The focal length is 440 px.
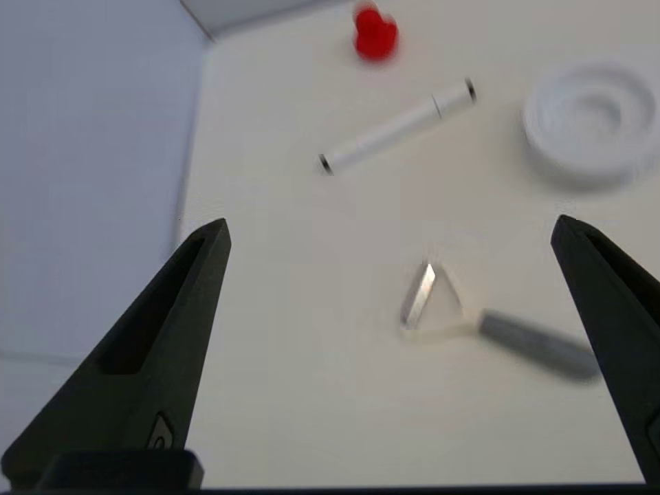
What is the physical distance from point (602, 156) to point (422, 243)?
150mm

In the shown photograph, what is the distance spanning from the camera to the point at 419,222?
380 mm

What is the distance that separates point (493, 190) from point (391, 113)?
13.1 centimetres

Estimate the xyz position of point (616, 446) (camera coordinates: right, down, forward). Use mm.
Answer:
(186, 130, 271)

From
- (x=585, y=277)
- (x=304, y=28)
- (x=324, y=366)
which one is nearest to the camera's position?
(x=585, y=277)

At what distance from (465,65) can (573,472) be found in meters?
0.35

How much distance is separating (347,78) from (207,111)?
0.565 feet

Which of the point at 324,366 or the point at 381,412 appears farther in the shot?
the point at 324,366

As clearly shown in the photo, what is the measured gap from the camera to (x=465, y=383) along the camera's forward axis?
0.32 m

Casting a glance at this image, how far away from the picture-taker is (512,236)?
13.58 inches

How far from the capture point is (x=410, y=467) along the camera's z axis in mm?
314

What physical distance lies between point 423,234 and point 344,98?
0.18m

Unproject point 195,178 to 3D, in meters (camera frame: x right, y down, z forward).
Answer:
(-0.145, -0.075, 0.495)

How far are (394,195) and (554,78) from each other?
6.30 inches

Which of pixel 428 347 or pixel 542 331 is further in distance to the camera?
pixel 428 347

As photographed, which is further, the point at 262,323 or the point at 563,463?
the point at 262,323

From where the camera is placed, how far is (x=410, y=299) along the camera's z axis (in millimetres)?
352

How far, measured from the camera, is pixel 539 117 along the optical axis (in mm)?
335

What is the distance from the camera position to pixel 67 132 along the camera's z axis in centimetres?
36.7

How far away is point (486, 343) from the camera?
0.32 m

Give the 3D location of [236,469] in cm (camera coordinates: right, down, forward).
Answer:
(-7.5, 18.0, 36.1)

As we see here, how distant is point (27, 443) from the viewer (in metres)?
0.07

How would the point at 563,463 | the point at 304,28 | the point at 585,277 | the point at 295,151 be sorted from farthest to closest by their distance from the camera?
the point at 304,28 > the point at 295,151 > the point at 563,463 > the point at 585,277
